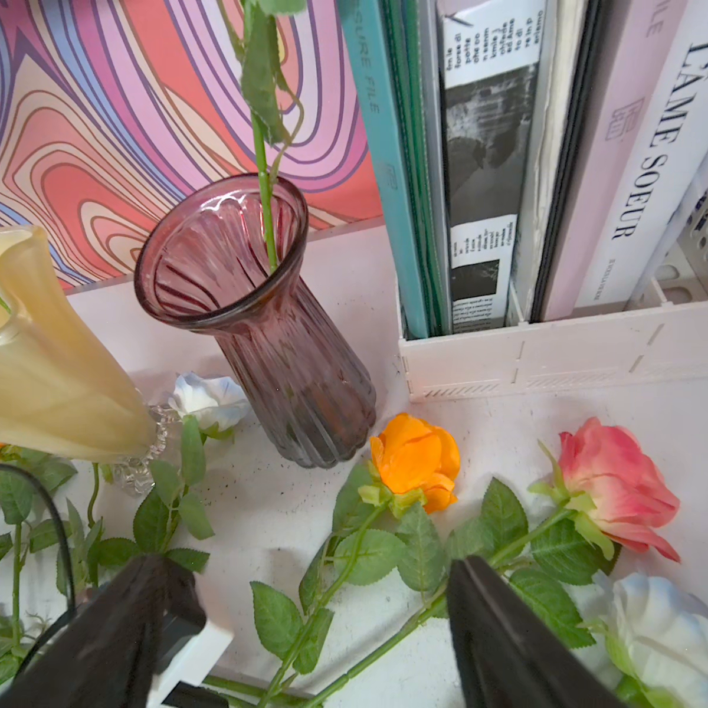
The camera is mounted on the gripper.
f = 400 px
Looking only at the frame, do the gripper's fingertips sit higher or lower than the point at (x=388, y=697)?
Higher.
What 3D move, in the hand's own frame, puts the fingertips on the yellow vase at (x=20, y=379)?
Left 17.8 cm, down 3.2 cm and forward 14.3 cm.
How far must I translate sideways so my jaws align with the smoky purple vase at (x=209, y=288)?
Left 6.6 cm.
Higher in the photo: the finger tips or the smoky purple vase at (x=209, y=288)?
The smoky purple vase at (x=209, y=288).
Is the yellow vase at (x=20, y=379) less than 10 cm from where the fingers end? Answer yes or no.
No.
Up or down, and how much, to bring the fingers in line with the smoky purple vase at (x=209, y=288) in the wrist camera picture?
Up 1.2 cm.
